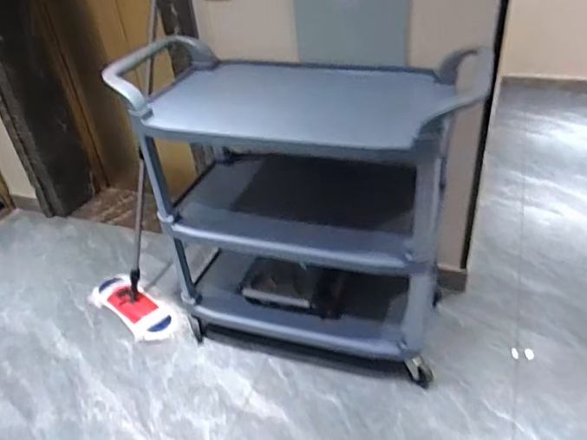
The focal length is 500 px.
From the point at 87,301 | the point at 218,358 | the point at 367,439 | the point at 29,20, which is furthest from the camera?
the point at 29,20

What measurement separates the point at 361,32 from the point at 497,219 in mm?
1187

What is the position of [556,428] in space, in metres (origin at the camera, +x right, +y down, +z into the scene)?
(0.794, 0.630, 1.491)

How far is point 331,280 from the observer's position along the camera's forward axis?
1.751 m

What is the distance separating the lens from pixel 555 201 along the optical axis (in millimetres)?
2555

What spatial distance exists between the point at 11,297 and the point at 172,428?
1133 millimetres

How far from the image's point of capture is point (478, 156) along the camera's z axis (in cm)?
169.6

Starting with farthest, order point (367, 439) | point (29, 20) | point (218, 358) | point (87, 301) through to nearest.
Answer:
1. point (29, 20)
2. point (87, 301)
3. point (218, 358)
4. point (367, 439)

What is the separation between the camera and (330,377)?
1689 millimetres

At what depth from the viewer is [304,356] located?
176.4 centimetres

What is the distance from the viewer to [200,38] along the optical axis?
181.6cm

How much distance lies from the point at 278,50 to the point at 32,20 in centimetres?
138.6

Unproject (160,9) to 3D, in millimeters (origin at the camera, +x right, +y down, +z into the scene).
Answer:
(-459, -733, 1755)

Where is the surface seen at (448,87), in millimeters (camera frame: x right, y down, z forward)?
(457, -391, 1461)

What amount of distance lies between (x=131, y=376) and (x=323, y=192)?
95.1 cm

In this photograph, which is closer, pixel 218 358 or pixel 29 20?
pixel 218 358

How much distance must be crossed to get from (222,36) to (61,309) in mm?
1302

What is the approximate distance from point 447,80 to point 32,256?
211.8 cm

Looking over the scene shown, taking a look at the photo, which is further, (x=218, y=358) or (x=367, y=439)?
(x=218, y=358)

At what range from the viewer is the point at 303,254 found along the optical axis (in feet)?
5.095

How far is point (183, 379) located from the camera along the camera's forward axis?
1771 millimetres

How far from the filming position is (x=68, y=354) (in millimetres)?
1913

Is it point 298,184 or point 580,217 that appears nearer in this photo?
point 298,184
